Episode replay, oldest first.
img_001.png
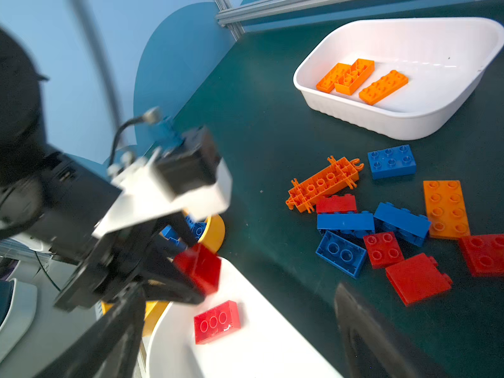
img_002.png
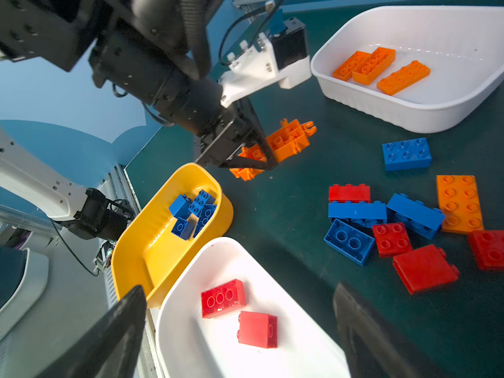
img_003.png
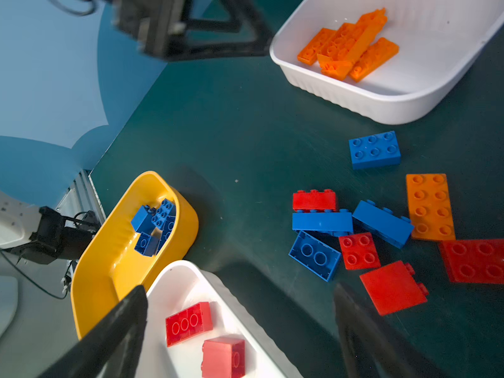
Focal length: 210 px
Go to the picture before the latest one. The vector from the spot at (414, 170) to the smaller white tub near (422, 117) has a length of six centimetres.
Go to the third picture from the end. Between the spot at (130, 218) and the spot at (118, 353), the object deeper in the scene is the spot at (130, 218).
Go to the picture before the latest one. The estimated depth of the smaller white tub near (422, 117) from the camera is twenty-eight centimetres.
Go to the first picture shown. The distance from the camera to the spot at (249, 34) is seventy-four centimetres.
